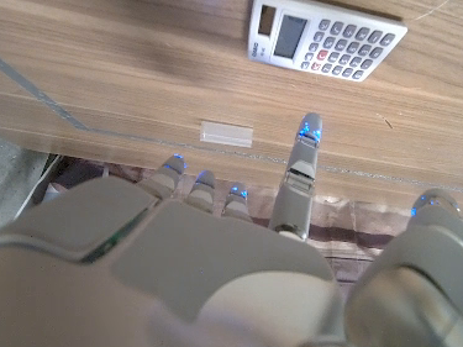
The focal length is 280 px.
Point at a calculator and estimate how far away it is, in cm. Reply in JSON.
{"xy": [314, 37], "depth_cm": 16.1}
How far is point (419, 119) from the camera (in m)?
0.258
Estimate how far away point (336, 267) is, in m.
0.644
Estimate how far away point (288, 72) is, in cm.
21.0
